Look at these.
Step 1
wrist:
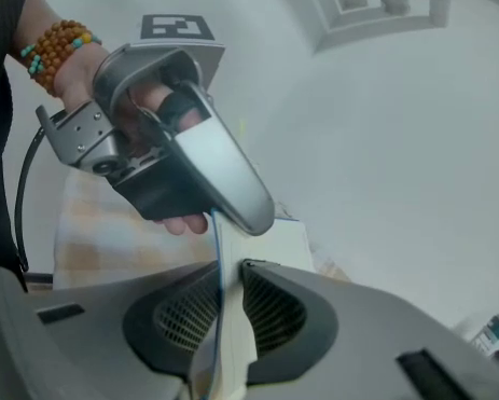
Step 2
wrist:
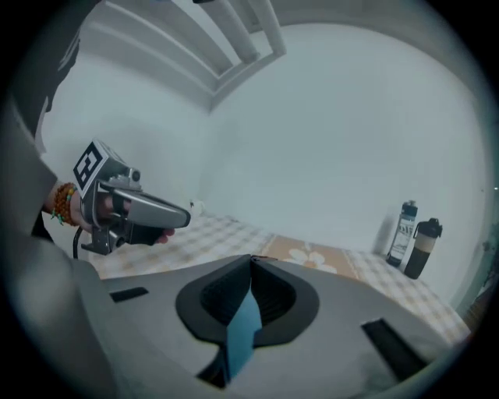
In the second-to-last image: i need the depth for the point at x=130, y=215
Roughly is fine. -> Approximately 0.19 m.
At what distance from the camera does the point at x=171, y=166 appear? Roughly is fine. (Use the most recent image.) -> 0.56 m or so.
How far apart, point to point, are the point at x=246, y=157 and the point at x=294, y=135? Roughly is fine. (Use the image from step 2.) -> Around 0.26 m.
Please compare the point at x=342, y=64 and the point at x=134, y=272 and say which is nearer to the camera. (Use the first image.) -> Pretty sure it's the point at x=134, y=272.
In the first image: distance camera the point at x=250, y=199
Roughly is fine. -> Somewhere near 0.10 m.
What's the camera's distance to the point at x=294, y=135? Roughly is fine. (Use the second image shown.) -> 0.49 m.
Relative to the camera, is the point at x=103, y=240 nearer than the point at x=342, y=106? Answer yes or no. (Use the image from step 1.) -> yes
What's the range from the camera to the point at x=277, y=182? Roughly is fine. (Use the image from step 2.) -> 0.54 m.
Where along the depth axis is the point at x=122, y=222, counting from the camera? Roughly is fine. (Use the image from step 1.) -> Roughly 0.17 m.
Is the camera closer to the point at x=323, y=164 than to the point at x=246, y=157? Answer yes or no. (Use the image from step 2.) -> yes
